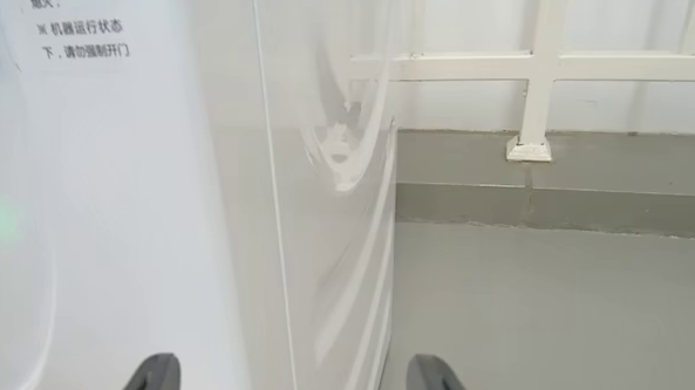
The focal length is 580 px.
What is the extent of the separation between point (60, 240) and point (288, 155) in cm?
10.3

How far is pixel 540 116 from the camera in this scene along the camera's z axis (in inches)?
44.86

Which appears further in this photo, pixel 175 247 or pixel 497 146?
pixel 497 146

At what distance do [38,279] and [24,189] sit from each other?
45mm

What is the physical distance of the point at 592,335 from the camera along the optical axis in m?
0.794

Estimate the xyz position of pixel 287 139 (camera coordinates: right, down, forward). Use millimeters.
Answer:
(-27, -23, 260)

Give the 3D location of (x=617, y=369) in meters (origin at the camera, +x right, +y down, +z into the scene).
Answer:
(0.337, 0.218, 0.731)

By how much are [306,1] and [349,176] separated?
14.5 cm

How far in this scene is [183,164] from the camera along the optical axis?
187mm

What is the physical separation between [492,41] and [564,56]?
140 millimetres

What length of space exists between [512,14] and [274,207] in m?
1.028

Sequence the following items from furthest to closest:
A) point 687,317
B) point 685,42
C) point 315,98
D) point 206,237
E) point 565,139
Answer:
point 565,139 > point 685,42 > point 687,317 > point 315,98 > point 206,237

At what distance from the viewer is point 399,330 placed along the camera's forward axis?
2.630ft

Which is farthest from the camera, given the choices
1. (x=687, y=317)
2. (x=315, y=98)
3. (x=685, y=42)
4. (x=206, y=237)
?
(x=685, y=42)

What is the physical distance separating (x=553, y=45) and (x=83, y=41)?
102.6cm

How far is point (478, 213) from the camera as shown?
107.8cm

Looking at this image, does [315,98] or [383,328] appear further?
[383,328]

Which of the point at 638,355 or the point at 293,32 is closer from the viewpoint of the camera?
the point at 293,32

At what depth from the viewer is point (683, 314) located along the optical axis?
83.4 centimetres

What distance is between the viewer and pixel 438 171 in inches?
44.07

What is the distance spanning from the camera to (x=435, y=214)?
109.4 centimetres

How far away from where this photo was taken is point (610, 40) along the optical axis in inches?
46.66

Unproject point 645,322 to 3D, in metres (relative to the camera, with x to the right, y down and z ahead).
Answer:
(0.406, 0.176, 0.817)
